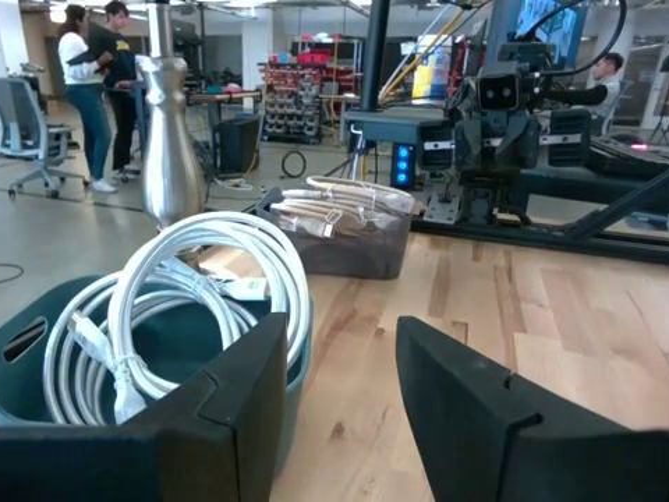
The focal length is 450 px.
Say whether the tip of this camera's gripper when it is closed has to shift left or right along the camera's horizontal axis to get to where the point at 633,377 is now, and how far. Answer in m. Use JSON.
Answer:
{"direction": "right", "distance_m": 0.200}

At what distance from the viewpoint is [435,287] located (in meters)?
0.421

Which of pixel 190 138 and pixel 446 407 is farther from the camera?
pixel 190 138

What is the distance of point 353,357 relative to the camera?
0.335 meters

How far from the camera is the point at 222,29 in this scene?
3.710 m

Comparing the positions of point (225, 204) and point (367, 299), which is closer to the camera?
point (367, 299)

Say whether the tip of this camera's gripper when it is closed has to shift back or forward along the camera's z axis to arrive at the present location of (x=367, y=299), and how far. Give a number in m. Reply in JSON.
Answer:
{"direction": "forward", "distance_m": 0.294}

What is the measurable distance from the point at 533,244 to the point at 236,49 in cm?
381.5

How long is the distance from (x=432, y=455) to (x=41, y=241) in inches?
111.03

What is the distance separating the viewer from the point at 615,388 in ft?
1.012

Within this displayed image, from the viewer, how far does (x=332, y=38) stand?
3.682m

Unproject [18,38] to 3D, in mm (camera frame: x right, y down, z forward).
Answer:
(-2523, -1700, 3407)

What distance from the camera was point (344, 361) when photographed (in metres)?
0.331

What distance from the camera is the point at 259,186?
3.075 meters

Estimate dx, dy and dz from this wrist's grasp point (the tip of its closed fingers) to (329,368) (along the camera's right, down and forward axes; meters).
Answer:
(-0.006, 0.064, 0.214)

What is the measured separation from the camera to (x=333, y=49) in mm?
3735

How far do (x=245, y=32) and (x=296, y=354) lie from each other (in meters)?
4.040

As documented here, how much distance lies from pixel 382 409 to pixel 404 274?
177 mm

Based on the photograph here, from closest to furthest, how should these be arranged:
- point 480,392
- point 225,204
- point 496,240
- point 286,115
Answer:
point 480,392
point 496,240
point 225,204
point 286,115

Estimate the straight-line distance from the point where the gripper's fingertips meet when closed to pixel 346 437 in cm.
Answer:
18.6

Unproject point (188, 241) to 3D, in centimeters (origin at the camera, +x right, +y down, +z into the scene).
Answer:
(-9.6, -0.6, 29.0)

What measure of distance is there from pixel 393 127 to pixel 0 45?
162.92 inches

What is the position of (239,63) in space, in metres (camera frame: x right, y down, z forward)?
(-0.819, -1.598, 3.804)

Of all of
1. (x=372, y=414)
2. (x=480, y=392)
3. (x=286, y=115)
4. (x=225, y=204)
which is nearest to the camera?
(x=480, y=392)

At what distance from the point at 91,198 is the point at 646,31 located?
389.5cm

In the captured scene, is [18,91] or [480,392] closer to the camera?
[480,392]

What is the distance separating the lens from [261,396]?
0.240 ft
